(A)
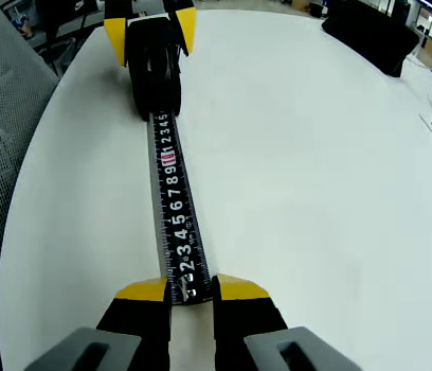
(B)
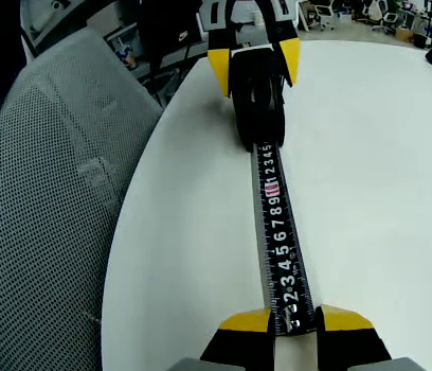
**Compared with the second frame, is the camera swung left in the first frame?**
No.

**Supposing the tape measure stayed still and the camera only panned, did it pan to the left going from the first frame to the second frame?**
Yes.

